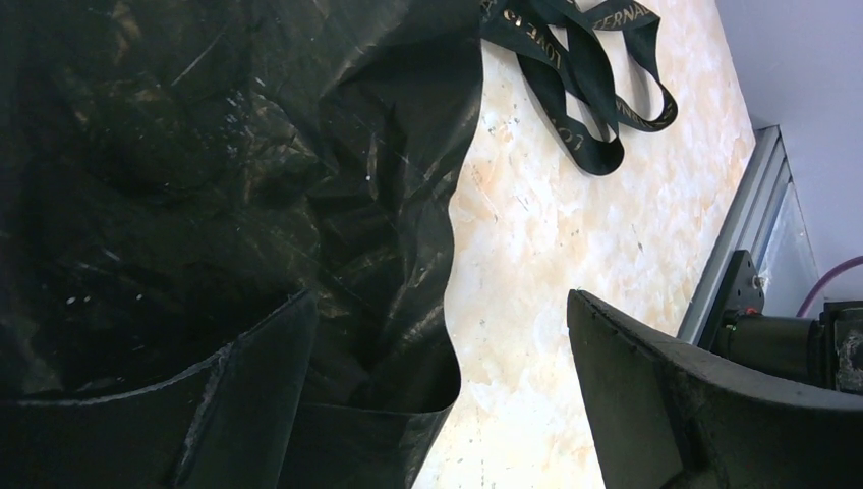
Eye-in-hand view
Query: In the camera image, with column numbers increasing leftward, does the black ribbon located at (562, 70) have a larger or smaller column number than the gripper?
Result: smaller
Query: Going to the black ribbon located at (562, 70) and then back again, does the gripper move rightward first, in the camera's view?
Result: yes
